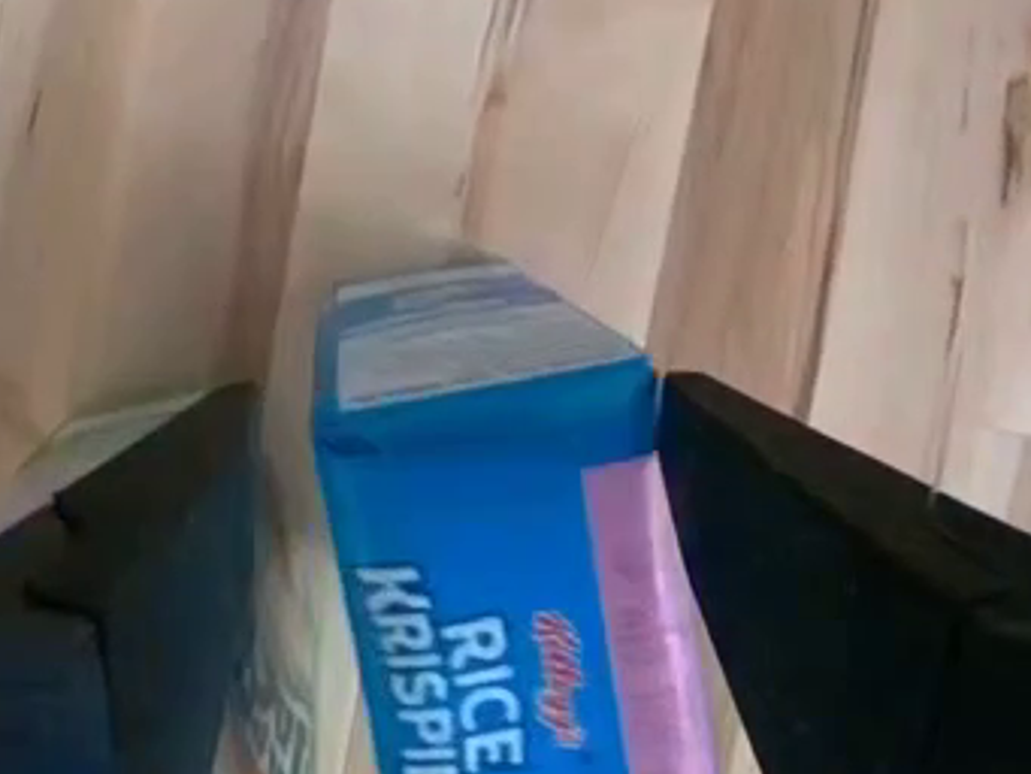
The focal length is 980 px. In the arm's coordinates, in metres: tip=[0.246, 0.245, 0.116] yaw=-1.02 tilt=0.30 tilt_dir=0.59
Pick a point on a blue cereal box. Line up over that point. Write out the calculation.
Blue cereal box: at (479, 494)
Where the gripper would land: (478, 410)
Error right in the image ≈ 0.001 m
Error up in the image ≈ -0.009 m
Image right, in the arm's axes = (cos(yaw), sin(yaw)) = (cos(-1.02), sin(-1.02)) = (0.523, -0.852)
Image up, in the arm's axes = (-sin(yaw), cos(yaw)) = (0.852, 0.523)
Move = error right × image right + error up × image up = 0.001 × (0.523, -0.852) + (-0.009) × (0.852, 0.523) = (-0.007, -0.006) m
New position = tip + move = (0.246, 0.245) + (-0.007, -0.006) = (0.239, 0.239) m
Distance to move = √((-0.007)² + (-0.006)²) = 0.009 m
Lined up before the move (within 0.02 m)? 0.009 < 0.02, so yes
